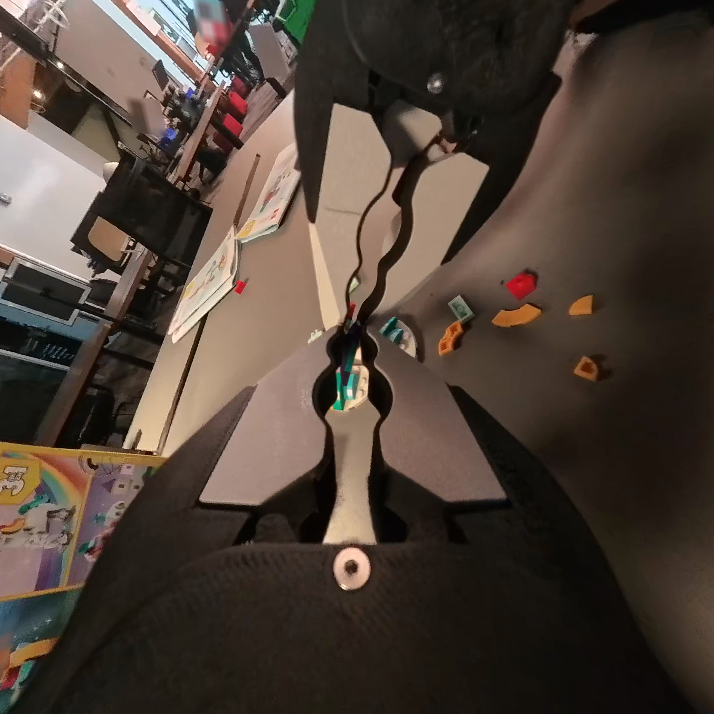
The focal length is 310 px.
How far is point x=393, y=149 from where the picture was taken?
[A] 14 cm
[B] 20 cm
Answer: A
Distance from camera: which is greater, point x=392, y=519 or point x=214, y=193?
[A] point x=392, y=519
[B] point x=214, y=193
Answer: B
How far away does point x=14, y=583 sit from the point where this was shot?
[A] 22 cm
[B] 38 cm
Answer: A
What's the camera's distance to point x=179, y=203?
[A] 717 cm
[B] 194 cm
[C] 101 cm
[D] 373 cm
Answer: B
